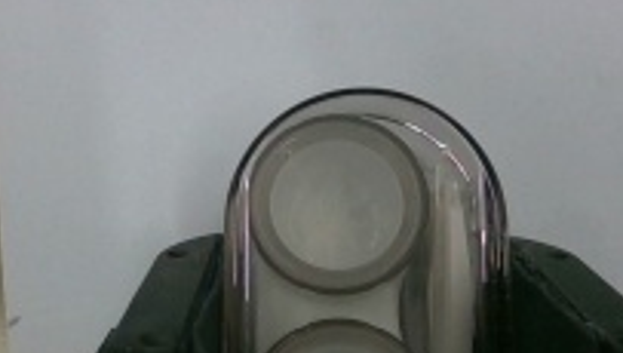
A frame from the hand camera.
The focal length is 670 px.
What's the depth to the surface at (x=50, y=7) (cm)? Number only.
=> 12.8
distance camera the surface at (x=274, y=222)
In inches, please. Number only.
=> 3.4
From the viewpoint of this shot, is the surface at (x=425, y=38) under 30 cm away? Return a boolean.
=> true
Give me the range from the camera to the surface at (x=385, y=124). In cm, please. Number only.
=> 9.1
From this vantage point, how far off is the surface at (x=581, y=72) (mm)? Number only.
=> 125
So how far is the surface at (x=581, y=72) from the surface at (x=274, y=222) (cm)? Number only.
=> 7.1
